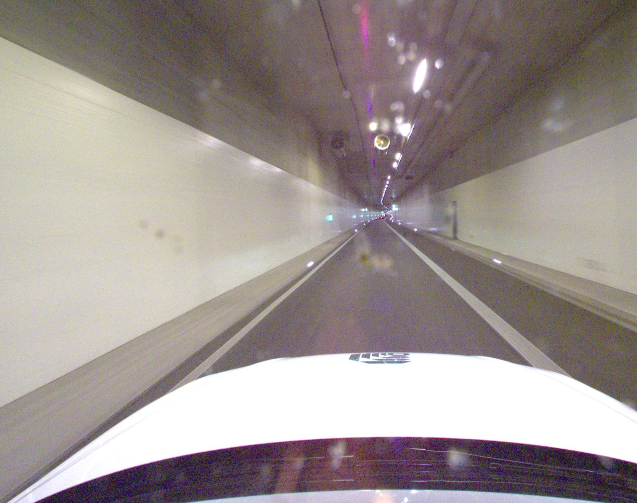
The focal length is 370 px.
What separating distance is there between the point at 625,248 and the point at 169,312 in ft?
25.3

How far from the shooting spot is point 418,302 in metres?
6.33

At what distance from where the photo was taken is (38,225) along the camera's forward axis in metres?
3.80

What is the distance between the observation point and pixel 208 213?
280 inches

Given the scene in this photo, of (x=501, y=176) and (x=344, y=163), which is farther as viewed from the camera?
(x=344, y=163)

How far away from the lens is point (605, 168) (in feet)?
20.5

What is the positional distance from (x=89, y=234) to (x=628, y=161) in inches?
316

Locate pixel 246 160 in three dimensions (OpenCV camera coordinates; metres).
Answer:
(-1.66, -2.16, 8.98)

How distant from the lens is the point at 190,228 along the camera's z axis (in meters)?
6.47

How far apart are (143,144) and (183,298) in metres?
2.38

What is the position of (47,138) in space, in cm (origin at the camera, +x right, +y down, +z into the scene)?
(-252, -109, 385)

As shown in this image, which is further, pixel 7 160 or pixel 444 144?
pixel 444 144

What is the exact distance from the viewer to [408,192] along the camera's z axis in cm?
4928

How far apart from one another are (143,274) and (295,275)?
16.3 ft

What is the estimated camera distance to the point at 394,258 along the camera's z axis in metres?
13.2

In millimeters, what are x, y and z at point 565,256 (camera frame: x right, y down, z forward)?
(5913, 155, 8112)

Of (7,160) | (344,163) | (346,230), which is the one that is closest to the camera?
(7,160)

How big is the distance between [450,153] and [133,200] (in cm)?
1926

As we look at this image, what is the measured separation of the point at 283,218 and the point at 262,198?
2145 millimetres

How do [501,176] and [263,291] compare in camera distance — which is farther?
[501,176]

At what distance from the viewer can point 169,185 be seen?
5.84 m

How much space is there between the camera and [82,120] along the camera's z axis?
4229 mm

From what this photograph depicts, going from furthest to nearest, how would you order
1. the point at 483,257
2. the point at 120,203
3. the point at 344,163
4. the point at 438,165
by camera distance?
the point at 344,163, the point at 438,165, the point at 483,257, the point at 120,203
